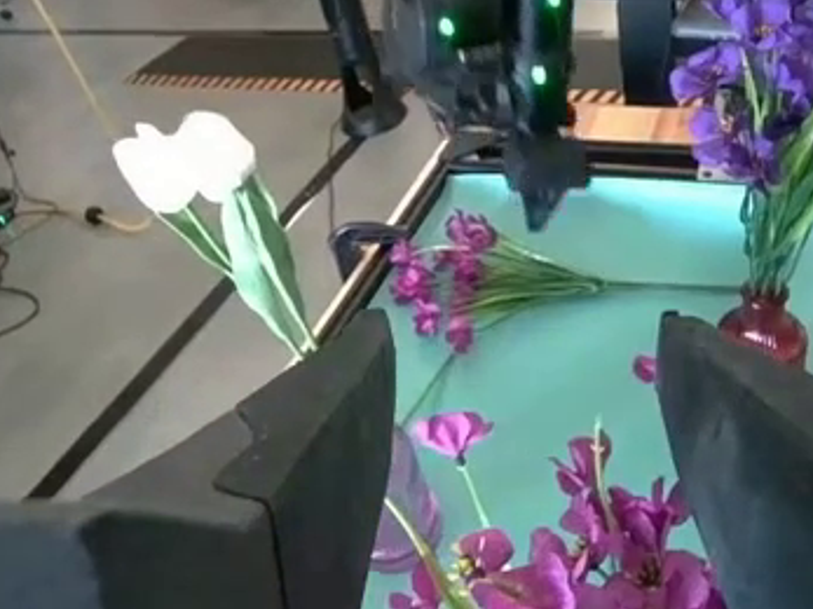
Query: If this image were displayed normally, would the red vase show up on the right or left half?
Options: right | left
Result: right
Query: If you cut the picture in two and binned the half with the red vase, which half, left or right, did you bin?
Options: left | right
Result: right
